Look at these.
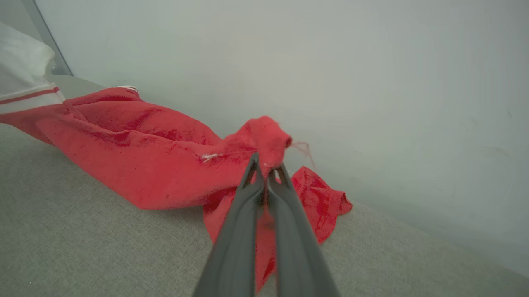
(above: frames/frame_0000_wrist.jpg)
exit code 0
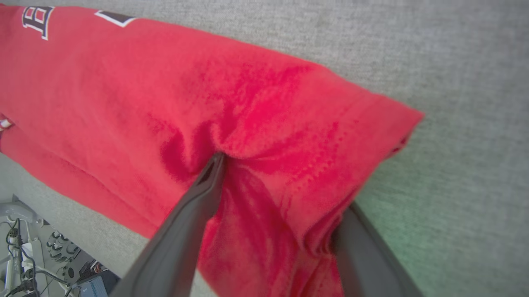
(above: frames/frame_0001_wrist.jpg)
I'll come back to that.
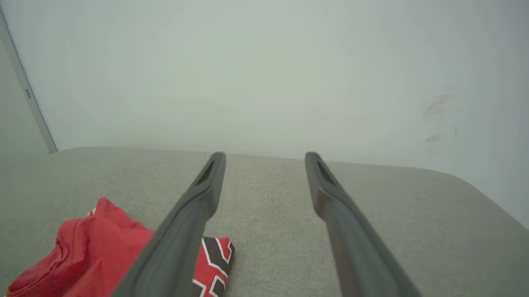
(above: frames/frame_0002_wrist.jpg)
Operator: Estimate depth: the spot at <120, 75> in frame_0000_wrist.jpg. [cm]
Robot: 58.0cm.
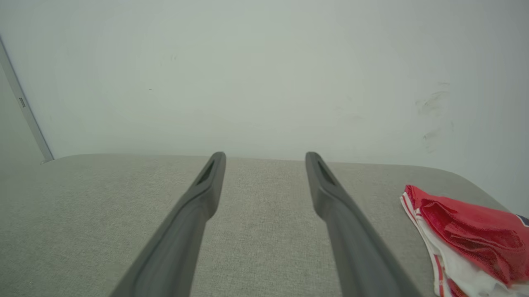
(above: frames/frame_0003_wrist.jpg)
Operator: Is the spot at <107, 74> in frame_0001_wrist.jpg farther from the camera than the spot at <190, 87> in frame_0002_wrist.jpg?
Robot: No.
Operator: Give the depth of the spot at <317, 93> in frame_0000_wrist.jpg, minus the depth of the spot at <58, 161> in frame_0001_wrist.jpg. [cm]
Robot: 19.2cm.
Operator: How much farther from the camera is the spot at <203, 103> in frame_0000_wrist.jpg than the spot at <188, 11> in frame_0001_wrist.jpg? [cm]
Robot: 36.5cm.
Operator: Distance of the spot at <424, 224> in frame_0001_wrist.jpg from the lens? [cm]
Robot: 8.0cm.
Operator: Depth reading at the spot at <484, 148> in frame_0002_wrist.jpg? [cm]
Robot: 54.1cm.
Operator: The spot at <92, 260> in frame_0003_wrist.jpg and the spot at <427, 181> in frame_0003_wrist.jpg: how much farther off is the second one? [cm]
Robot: 14.1cm.
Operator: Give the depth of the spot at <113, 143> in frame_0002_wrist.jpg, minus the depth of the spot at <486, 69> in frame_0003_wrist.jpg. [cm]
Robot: 33.2cm.
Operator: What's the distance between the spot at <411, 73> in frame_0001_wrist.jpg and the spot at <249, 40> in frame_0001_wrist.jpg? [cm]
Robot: 7.3cm.
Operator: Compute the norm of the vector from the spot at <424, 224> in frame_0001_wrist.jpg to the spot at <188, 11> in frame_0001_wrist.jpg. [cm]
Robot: 15.5cm.
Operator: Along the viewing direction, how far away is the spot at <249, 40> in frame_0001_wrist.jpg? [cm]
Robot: 9.9cm.
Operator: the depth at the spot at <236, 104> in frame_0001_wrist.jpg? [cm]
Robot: 9.5cm.
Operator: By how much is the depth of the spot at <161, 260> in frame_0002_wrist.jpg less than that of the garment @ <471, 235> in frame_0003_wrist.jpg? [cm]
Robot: 15.5cm.
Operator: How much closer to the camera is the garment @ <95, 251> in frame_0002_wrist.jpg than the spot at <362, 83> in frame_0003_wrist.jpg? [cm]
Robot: 32.6cm.
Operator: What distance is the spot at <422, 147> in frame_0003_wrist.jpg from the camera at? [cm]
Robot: 57.4cm.
